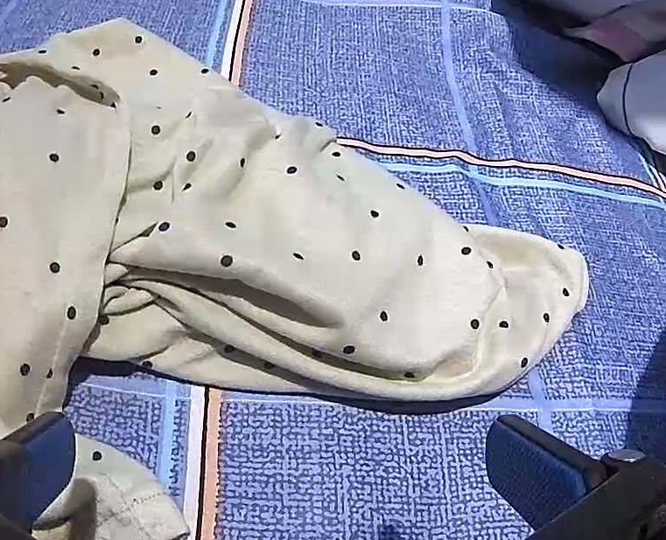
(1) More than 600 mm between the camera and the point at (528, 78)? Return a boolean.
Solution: false
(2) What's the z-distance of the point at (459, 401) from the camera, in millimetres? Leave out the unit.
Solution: 276
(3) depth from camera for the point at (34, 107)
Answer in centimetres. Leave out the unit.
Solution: 25.5
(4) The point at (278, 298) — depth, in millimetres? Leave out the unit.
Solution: 236
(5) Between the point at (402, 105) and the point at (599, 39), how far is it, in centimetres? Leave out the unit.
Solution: 19.0
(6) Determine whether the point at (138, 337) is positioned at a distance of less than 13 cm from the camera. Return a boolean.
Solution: false
